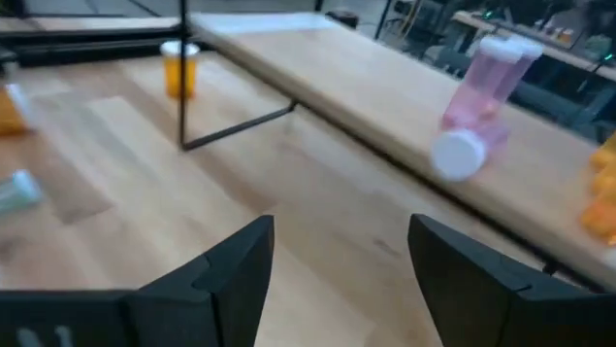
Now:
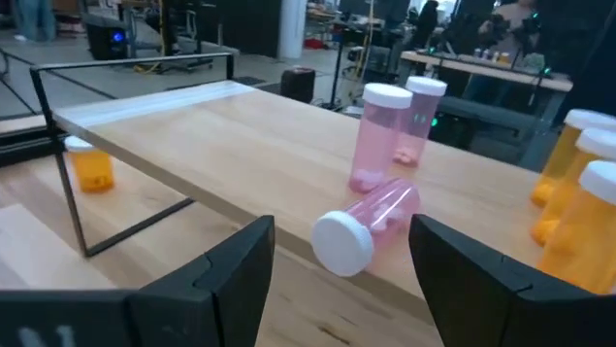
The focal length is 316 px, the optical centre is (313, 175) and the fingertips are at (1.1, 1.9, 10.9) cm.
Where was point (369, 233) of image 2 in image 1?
[483, 151]
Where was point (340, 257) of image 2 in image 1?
[455, 164]
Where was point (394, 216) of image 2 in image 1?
[489, 148]
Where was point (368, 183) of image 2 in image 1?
[461, 121]
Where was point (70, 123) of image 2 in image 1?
[204, 30]
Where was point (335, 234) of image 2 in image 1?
[455, 147]
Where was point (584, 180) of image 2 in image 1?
out of view
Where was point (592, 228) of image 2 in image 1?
out of view
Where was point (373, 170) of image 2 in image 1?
[469, 111]
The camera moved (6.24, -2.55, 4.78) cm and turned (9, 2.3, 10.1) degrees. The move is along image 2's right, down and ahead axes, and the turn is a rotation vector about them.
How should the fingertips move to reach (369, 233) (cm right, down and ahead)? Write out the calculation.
Same point in image 1: (483, 151)
Lens distortion: small
With the camera's turn undone = (483, 151) rotated by (-9, -2.3, -10.1) degrees = (464, 173)
Disparity in x = 464 - 369 = 95 px
Pixels from centre = 464 - 313 = 151 px
Depth = (focal length * move right - pixels from centre * move ahead) / disparity = (316 * 6.24 - 151 * 4.78) / 95 = (1971.84 - 721.78) / 95 = 1250.06 / 95 = 13.2 cm
Right of the camera = (x - centre x) * depth / focal length = (369 - 313) * 13.2 / 316 = 2.3 cm
Down from the camera = (y - centre y) * depth / focal length = (233 - 175) * 13.2 / 316 = 2.4 cm
From the fingertips = (right, down, depth) - fingertips = (2.3, 2.4, 13.2) - (1.1, 1.9, 10.9) = (1.2, 0.5, 2.3) cm
Between the fingers? no
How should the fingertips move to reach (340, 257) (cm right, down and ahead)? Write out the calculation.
Same point in image 1: (455, 164)
Lens distortion: small
With the camera's turn undone = (455, 164) rotated by (-9, -2.3, -10.1) degrees = (440, 190)
Disparity in x = 440 - 340 = 100 px
Pixels from centre = 440 - 313 = 127 px
Depth = (focal length * move right - pixels from centre * move ahead) / disparity = (316 * 6.24 - 127 * 4.78) / 100 = (1971.84 - 607.06) / 100 = 1364.78 / 100 = 13.6 cm
Right of the camera = (x - centre x) * depth / focal length = (340 - 313) * 13.6 / 316 = 1.2 cm
Down from the camera = (y - centre y) * depth / focal length = (257 - 175) * 13.6 / 316 = 3.5 cm
From the fingertips = (right, down, depth) - fingertips = (1.2, 3.5, 13.6) - (1.1, 1.9, 10.9) = (0.1, 1.6, 2.7) cm
Between the fingers? no
